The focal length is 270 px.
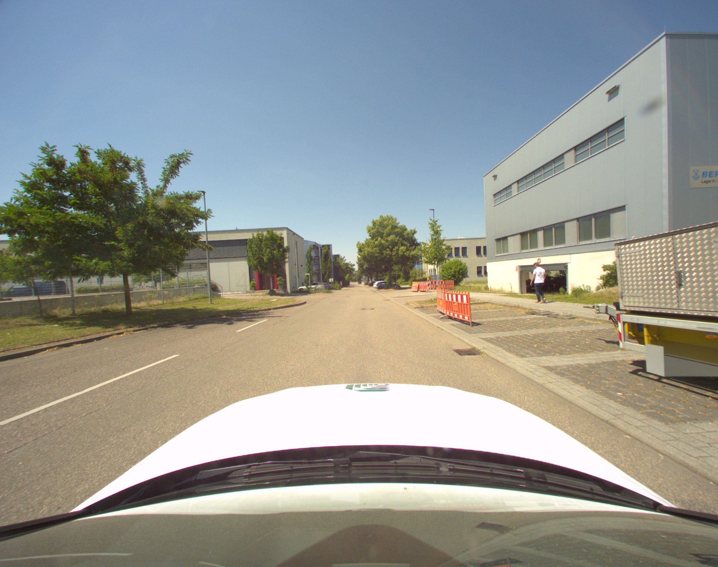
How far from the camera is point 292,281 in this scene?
4172 cm

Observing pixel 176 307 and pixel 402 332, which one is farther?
pixel 176 307

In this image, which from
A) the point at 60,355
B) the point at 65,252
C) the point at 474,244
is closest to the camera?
the point at 60,355

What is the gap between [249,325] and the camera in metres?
10.7

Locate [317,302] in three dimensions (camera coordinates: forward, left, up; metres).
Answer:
(22.67, 3.92, -1.73)

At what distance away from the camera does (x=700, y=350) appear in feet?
11.0

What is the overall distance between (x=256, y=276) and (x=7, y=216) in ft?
98.1

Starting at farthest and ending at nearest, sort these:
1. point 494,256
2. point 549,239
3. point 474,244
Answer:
point 474,244, point 494,256, point 549,239

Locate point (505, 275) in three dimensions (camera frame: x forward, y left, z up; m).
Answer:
(27.39, -14.46, 0.67)

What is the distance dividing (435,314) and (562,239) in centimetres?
1443

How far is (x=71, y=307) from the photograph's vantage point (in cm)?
1221

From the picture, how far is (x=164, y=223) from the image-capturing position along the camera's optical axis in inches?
418

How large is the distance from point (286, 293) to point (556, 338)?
119 feet

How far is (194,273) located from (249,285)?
26.8 ft

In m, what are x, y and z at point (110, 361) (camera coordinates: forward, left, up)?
(5.93, 5.61, -1.74)

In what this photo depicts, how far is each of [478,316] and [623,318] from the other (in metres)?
6.99

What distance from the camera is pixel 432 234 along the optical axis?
17.0 metres

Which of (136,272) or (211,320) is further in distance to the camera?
(211,320)

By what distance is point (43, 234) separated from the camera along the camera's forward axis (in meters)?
8.87

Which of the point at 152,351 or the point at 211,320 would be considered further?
the point at 211,320

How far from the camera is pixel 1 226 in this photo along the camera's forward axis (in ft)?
30.7

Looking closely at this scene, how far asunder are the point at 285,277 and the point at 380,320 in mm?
31436

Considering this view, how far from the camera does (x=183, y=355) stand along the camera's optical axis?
6.45 m
